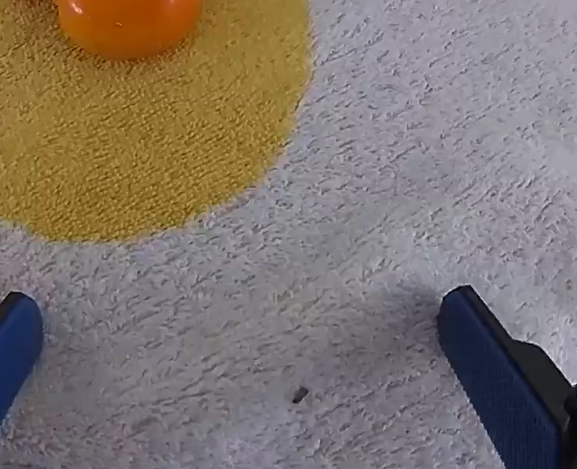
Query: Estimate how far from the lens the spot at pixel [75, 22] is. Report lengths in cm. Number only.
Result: 10.9
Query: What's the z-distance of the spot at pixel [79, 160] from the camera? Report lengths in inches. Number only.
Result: 4.7
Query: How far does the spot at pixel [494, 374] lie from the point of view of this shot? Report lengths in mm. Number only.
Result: 88
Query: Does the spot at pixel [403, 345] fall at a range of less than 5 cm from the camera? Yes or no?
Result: No
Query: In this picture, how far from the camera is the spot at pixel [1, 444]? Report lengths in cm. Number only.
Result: 9.8
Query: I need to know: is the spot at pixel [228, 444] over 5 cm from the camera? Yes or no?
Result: Yes
